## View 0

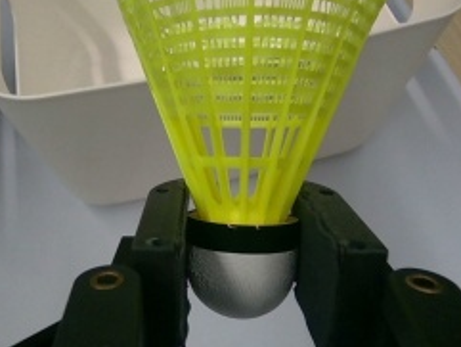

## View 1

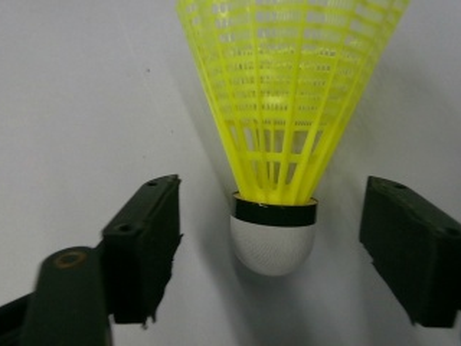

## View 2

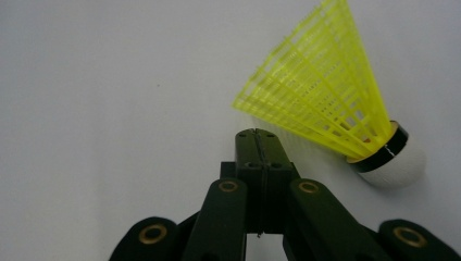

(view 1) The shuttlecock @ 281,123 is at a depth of 7.9cm.
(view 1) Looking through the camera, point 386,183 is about 8.3cm away.
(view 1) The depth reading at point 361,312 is 9.7cm.
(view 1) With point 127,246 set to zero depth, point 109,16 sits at 7.9cm.
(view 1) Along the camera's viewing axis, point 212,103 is 8.5cm out.
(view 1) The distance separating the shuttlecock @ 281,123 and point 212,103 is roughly 2.0cm.
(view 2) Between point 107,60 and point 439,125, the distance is 19.4cm.
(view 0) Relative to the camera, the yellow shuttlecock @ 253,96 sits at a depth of 7.8cm.
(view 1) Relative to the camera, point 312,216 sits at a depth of 8.5cm.
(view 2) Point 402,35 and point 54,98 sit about 21.8cm from each other.
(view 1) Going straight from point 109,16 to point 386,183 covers 13.4cm.
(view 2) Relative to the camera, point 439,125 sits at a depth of 11.4cm.
